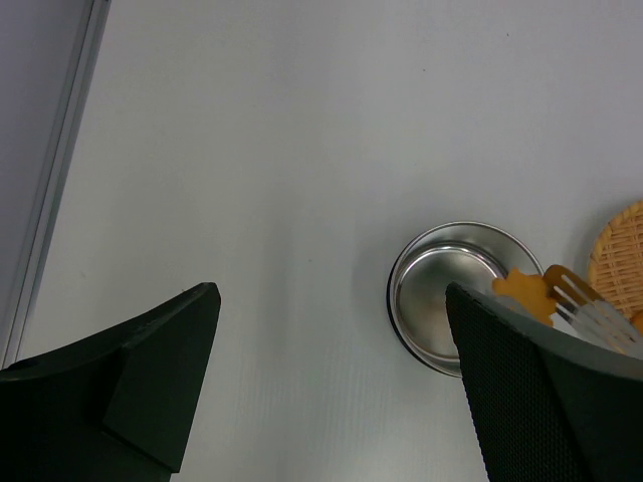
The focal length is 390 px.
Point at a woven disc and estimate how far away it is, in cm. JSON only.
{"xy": [615, 273], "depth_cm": 33.1}
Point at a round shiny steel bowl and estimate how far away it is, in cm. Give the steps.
Position in the image: (467, 253)
Opposite edges: (405, 346), (498, 229)
Span in pixels = √((498 - 405)² + (346 - 229)²) = 149 px
True span ≈ 12.3 cm
Depth = focal length · true span / span in pixels = 390 · 12.3 / 149 = 32.2 cm
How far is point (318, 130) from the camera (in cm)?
40.2
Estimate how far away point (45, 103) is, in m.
0.439
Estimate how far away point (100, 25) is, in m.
0.464
